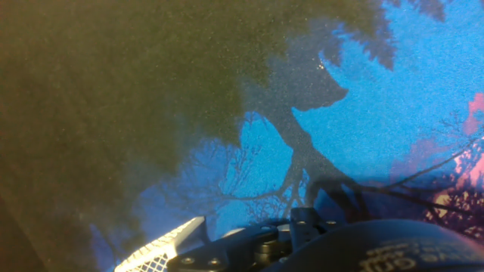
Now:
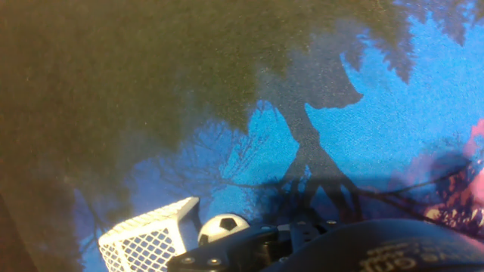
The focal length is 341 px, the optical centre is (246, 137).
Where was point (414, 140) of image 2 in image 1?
[410, 127]
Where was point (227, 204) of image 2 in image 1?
[232, 219]
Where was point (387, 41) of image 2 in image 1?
[363, 32]
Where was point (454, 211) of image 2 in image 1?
[466, 193]
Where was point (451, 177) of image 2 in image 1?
[456, 159]
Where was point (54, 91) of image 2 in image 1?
[59, 135]
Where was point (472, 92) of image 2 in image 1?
[462, 67]
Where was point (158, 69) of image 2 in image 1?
[147, 99]
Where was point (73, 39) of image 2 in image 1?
[68, 85]
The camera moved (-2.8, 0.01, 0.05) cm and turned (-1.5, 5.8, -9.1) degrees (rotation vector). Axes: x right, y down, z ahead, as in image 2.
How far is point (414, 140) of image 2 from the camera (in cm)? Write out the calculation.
In image 1: (410, 127)
Lens distortion: small
Without the rotation = (410, 127) rotated by (1.5, -5.8, 9.1) degrees = (370, 141)
Shift in x = 370 - 414 = -44 px
Pixels from centre = 370 - 246 = 124 px
Depth = (focal length * move right - pixels from centre * move ahead) / shift = (341 * (-2.8) - 124 * 0.05) / (-44) = (-954.8 - 6.2) / (-44) = -961 / (-44) = 21.8 cm
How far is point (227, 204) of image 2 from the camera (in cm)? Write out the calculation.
In image 1: (232, 219)
Lens distortion: small
Without the rotation = (232, 219) rotated by (1.5, -5.8, 9.1) degrees = (185, 205)
Shift in x = 185 - 227 = -42 px
Pixels from centre = 185 - 246 = -61 px
Depth = (focal length * move right - pixels from centre * move ahead) / shift = (341 * (-2.8) - (-61) * 0.05) / (-42) = (-954.8 - (-3.05)) / (-42) = -951.75 / (-42) = 22.7 cm
